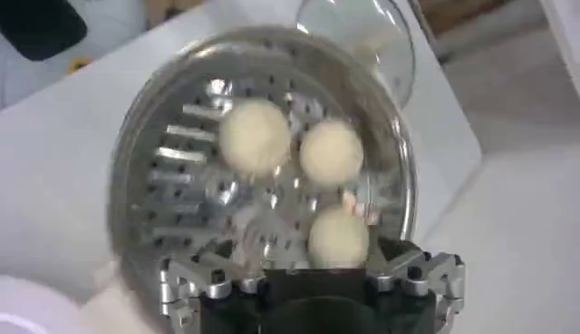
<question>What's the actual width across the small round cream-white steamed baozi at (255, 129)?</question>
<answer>about 7.1 centimetres</answer>
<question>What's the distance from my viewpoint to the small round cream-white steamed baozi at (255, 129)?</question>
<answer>about 27.6 centimetres</answer>
